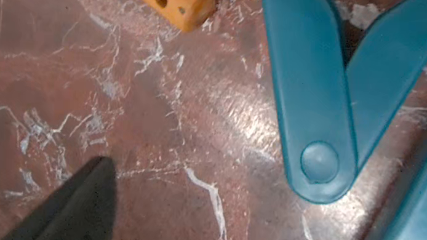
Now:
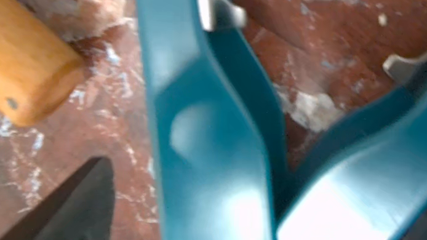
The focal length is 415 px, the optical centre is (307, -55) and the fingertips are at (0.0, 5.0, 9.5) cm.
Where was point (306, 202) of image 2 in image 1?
[361, 48]
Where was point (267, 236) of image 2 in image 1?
[340, 77]
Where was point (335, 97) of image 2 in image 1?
[378, 4]
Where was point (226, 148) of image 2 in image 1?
[313, 21]
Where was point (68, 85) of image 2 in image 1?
[208, 8]
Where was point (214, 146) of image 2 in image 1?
[306, 20]
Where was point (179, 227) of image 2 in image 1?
[286, 75]
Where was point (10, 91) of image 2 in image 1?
[180, 3]
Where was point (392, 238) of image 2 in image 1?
[418, 71]
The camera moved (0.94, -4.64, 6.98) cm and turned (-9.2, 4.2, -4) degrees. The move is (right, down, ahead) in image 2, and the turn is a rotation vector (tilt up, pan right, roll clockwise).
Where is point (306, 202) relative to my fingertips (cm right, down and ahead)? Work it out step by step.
Same point in image 1: (361, 48)
Lens distortion: small
With the camera's turn undone = (361, 48) rotated by (9.2, -4.2, 4) degrees = (324, -19)
Disparity in y = -19 − 202 = -221 px
Pixels from centre = -19 − (-55) = 36 px
Depth = (focal length × move down − pixels from centre × move ahead) / disparity = (415 × (-4.64) − 36 × 6.98) / (-221) = (-1925.6 − 251.28) / (-221) = -2176.88 / (-221) = 9.9 cm
Right of the camera ≈ 0.0 cm
Down from the camera ≈ 5.7 cm
From the fingertips = (right, down, depth) − fingertips = (0.0, 5.7, 9.9) − (0.0, 5.0, 9.5) = (0.0, 0.7, 0.4) cm
Between the fingers? yes
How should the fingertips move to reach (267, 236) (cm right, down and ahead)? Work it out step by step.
Same point in image 1: (340, 77)
Lens distortion: small
With the camera's turn undone = (340, 77) rotated by (9.2, -4.2, 4) degrees = (302, 7)
Disparity in y = 7 − 236 = -229 px
Pixels from centre = 7 − (-55) = 62 px
Depth = (focal length × move down − pixels from centre × move ahead) / disparity = (415 × (-4.64) − 62 × 6.98) / (-229) = (-1925.6 − 432.76) / (-229) = -2358.36 / (-229) = 10.3 cm
Right of the camera ≈ -1.0 cm
Down from the camera ≈ 6.8 cm
From the fingertips = (right, down, depth) − fingertips = (-1.0, 6.8, 10.3) − (0.0, 5.0, 9.5) = (-1.0, 1.8, 0.8) cm
Between the fingers? no
